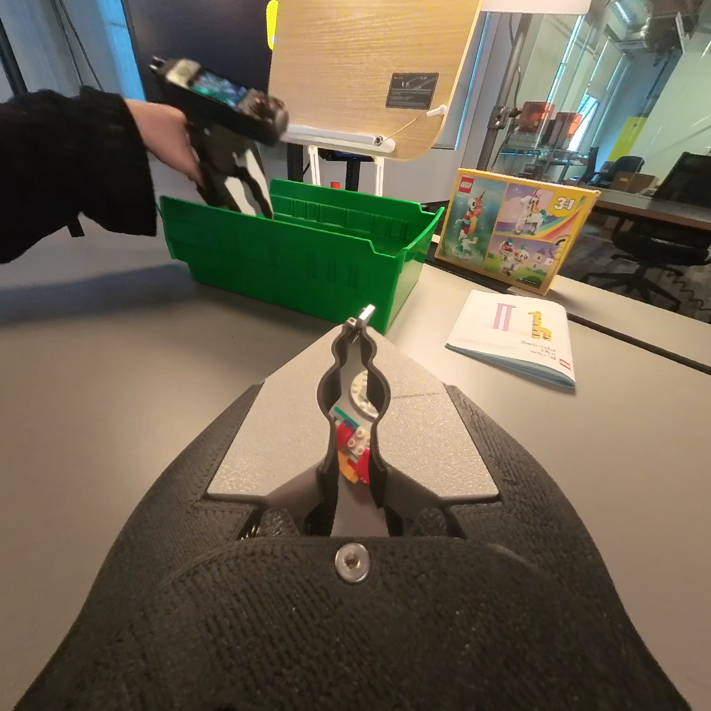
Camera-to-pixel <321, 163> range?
3.09 m
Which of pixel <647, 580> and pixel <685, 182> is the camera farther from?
pixel <685, 182>
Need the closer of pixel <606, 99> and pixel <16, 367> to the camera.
pixel <16, 367>
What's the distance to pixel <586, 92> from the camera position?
4.60 m
